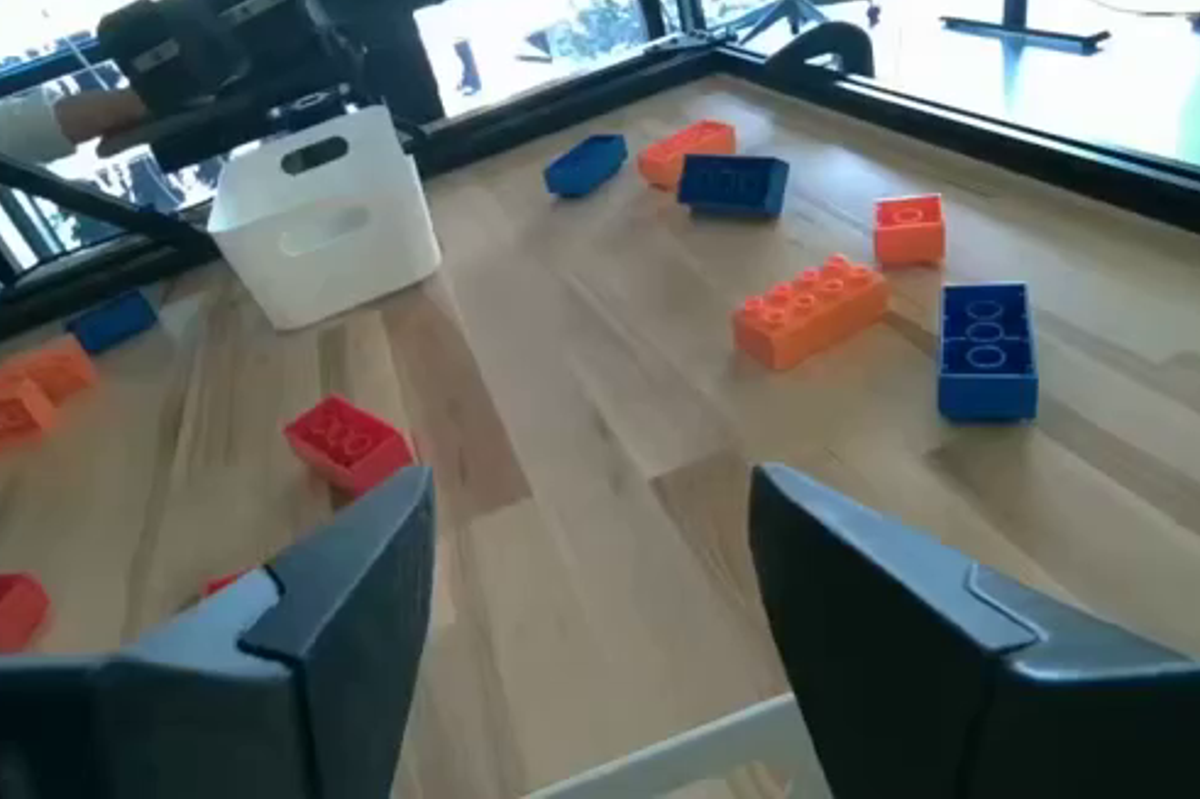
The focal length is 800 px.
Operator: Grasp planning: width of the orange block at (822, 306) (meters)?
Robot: About 0.036 m
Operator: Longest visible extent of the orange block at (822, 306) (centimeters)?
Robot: About 7.2 cm
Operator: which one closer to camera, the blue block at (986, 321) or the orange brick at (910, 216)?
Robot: The blue block
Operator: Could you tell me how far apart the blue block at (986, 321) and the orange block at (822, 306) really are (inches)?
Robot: About 2.6 in
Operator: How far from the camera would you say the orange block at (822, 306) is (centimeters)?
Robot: About 35.5 cm
